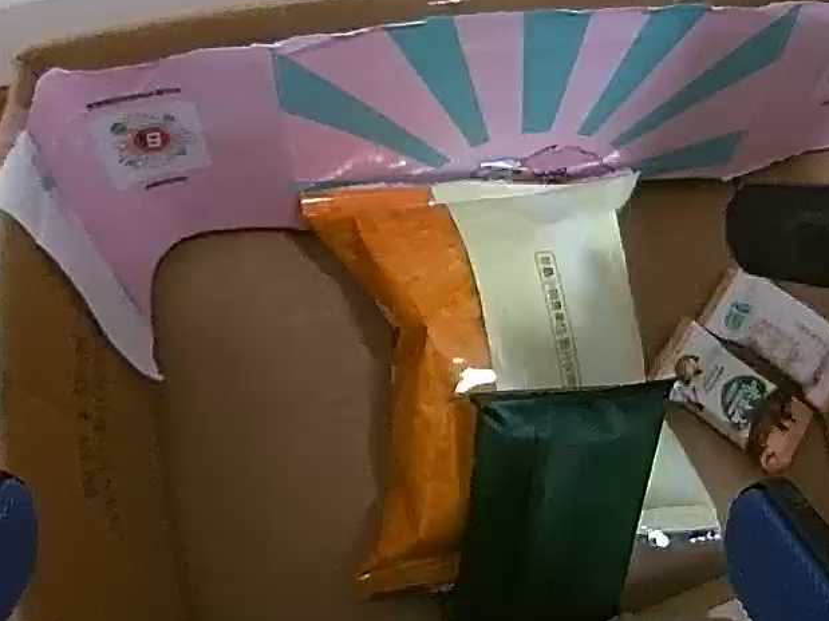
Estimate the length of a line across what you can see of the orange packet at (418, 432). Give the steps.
Physical span ≈ 11.5 cm
Opposite edges: (382, 187), (442, 591)
Span in the image = √((442 - 382)² + (591 - 187)²) = 408 px
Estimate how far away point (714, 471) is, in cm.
23.6
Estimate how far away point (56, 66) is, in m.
0.190
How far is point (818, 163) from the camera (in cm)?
28.3
